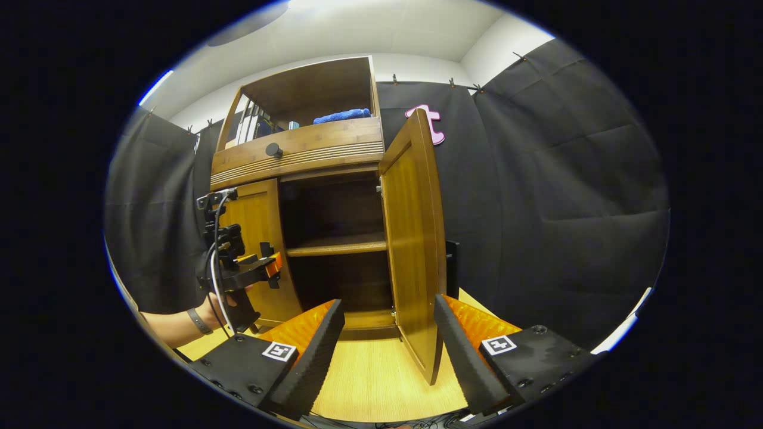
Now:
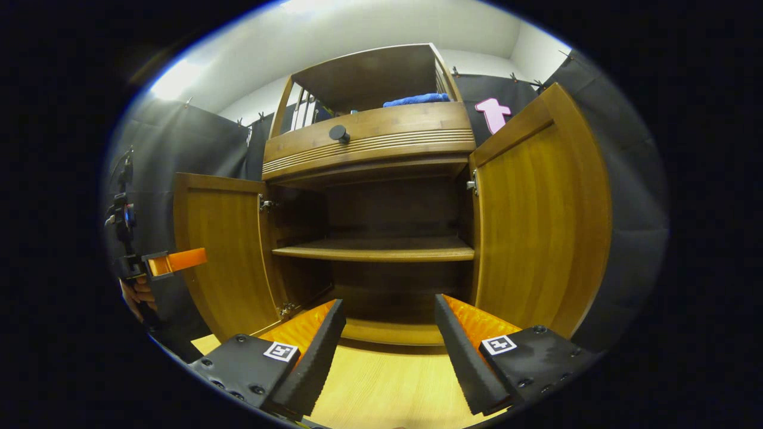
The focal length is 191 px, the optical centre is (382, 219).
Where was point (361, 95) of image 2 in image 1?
[305, 103]
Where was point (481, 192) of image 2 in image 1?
[385, 195]
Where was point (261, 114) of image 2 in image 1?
[209, 121]
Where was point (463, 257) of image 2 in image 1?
[377, 248]
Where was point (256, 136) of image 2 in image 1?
[204, 143]
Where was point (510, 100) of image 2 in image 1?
[442, 106]
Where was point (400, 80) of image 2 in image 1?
[336, 91]
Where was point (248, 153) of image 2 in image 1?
[195, 161]
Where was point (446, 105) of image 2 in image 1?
[364, 121]
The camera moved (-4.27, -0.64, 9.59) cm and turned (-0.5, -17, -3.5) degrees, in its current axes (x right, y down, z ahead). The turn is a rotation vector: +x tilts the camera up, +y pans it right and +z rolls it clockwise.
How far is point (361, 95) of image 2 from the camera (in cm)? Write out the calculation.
Match in image 1: (305, 103)
Lens distortion: too large to triangulate
Estimated depth: about 79.3 cm
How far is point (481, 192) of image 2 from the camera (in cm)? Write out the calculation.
Match in image 1: (385, 195)
Lens distortion: too large to triangulate
Estimated depth: about 31.3 cm
